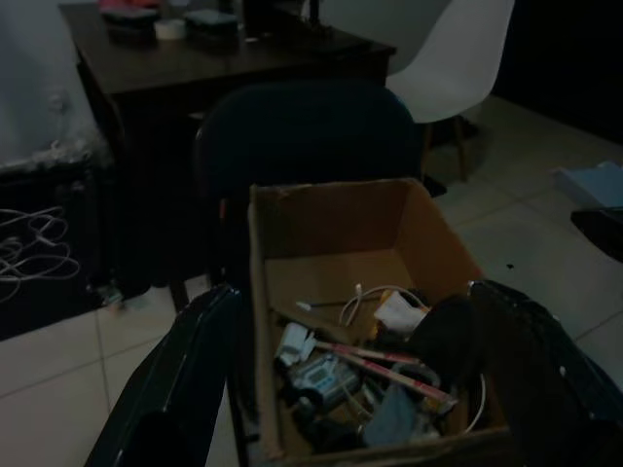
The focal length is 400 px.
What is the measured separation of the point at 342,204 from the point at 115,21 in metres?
0.885

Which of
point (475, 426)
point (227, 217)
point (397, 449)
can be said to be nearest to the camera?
point (397, 449)

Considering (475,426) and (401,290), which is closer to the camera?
(475,426)

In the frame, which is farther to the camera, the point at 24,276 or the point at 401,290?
the point at 24,276

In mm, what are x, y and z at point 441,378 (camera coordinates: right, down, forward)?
(179, 207, 561)

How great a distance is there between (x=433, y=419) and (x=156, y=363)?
55.7 cm

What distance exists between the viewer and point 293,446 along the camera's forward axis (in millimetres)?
539

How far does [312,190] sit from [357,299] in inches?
8.60

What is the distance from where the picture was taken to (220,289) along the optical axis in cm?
10.2

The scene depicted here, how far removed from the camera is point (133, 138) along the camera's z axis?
0.810 metres

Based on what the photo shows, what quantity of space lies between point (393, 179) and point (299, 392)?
420 millimetres

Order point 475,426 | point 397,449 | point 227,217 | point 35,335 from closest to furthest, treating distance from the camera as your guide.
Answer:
point 397,449, point 475,426, point 227,217, point 35,335

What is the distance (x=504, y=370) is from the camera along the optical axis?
3.49 inches

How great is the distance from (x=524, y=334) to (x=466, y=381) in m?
0.545

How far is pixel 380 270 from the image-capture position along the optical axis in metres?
0.808

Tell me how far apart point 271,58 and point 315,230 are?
1.433 feet

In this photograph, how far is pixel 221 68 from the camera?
86.6cm

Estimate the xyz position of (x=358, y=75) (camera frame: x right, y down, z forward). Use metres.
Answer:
(0.111, -0.404, 1.015)

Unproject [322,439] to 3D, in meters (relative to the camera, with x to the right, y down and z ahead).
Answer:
(0.009, 0.264, 0.504)

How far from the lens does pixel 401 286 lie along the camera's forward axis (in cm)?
77.4

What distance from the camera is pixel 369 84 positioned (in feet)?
2.456

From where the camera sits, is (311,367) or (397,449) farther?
(311,367)

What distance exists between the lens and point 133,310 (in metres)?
1.248
